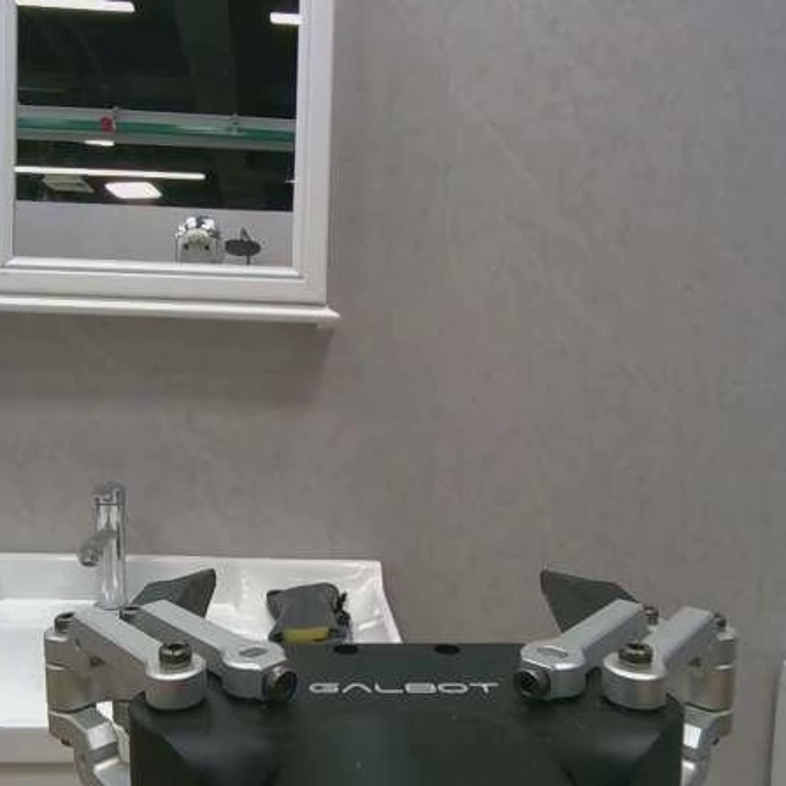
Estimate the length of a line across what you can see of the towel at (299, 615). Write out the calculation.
Real span ≈ 10.4 cm
Edges: (272, 618), (347, 611)
Apparent span = √((347 − 272)² + (618 − 611)²) = 75 px
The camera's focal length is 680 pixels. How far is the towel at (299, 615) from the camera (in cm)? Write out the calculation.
Distance from the camera = focal length × real span / apparent span = 680 × 10.4 / 75 = 94.3 cm
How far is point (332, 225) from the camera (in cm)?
104.4
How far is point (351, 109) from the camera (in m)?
1.036
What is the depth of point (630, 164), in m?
1.064
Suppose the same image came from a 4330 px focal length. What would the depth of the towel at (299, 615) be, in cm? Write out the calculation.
Distance from the camera = focal length × real span / apparent span = 4330 × 10.4 / 75 = 600.4 cm
